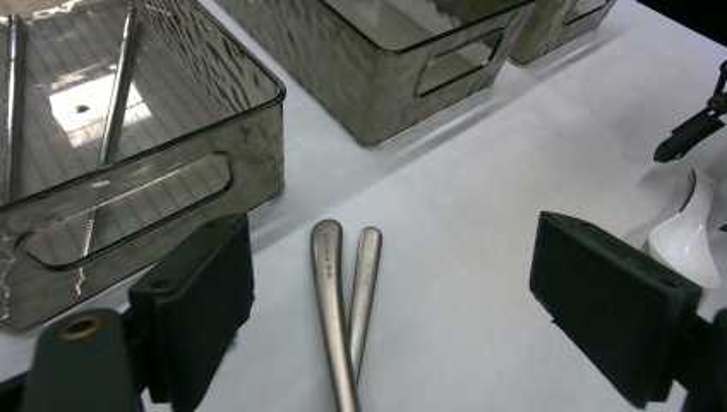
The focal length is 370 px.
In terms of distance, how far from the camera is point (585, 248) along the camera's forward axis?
78 mm

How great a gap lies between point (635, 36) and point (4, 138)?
0.57 m

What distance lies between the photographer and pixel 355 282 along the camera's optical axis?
0.20 m

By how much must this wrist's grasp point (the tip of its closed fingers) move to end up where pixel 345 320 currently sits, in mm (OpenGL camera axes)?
(-19, -51, -77)

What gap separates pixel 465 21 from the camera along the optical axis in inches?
12.48

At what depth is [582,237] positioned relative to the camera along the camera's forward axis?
0.262 feet

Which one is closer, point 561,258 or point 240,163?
point 561,258

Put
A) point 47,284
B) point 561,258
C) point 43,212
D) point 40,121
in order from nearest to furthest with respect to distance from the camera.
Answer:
point 561,258
point 43,212
point 47,284
point 40,121

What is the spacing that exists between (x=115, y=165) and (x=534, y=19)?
326 millimetres

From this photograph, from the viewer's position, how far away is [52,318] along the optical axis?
0.17m

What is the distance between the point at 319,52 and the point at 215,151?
0.12 m

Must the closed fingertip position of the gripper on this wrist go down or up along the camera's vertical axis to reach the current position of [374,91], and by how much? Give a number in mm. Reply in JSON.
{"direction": "up", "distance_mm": 75}

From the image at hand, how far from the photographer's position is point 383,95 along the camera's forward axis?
222 millimetres

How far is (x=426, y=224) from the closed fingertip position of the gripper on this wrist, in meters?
0.12

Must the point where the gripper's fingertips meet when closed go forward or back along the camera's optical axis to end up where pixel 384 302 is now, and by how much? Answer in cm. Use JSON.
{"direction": "forward", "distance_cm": 8.7}

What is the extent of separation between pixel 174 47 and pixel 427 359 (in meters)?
0.28

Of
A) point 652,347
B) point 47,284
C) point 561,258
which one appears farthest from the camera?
point 47,284

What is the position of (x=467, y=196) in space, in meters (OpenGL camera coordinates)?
(0.069, 0.007, -0.248)

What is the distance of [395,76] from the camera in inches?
8.44

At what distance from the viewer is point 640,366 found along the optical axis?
0.07 meters

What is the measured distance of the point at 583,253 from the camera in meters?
0.08

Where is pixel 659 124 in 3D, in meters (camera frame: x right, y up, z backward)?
(0.260, 0.072, -0.323)

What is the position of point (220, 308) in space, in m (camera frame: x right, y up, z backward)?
(-0.030, -0.021, -0.077)

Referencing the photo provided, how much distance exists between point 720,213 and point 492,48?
0.682 feet

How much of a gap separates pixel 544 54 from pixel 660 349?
358 mm

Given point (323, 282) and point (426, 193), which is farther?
point (426, 193)

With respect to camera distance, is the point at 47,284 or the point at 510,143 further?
the point at 510,143
